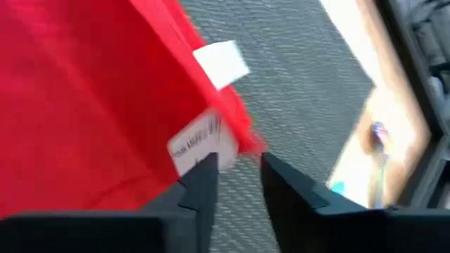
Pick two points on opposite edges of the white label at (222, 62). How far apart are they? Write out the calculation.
Real size ≈ 3.6 cm
Edge pixels: (212, 44), (233, 81)
Size in pixels = √((233 − 212)² + (81 − 44)²) = 43 px
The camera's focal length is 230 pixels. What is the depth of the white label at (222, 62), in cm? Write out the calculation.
Depth = focal length × real size ÷ size in pixels = 230 × 3.6 ÷ 43 = 19.3 cm
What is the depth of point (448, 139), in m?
0.349
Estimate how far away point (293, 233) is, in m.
0.069
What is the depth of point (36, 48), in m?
0.138
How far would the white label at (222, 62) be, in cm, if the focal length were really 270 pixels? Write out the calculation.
Depth = focal length × real size ÷ size in pixels = 270 × 3.6 ÷ 43 = 22.6 cm
